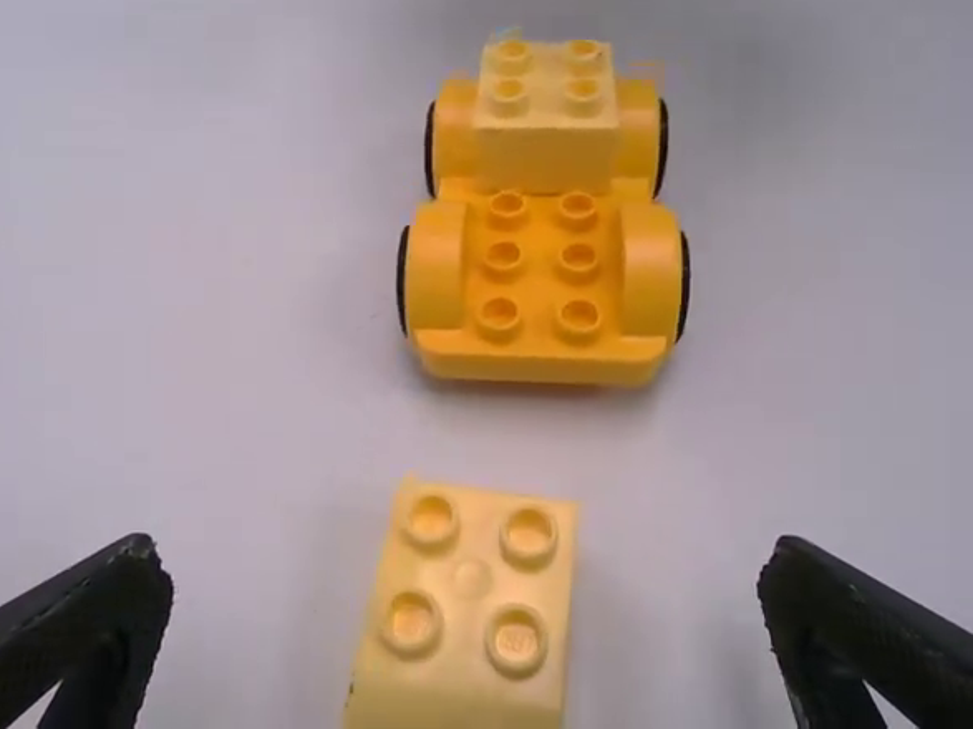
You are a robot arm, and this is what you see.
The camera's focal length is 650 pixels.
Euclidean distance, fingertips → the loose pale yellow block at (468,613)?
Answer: 1.2 cm
